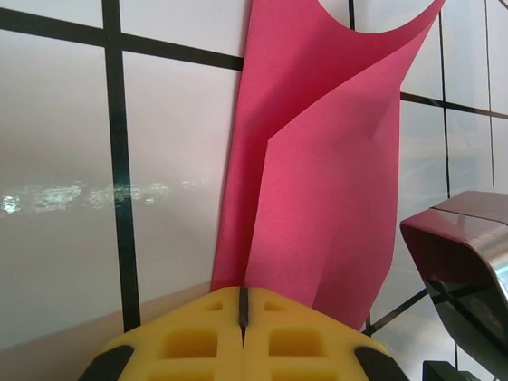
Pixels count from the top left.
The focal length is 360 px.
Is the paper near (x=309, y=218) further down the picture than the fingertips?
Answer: No.
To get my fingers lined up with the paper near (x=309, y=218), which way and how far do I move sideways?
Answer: Right 21mm.
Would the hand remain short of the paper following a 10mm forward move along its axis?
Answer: Yes.
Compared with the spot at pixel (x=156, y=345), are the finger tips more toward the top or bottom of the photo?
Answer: Top.
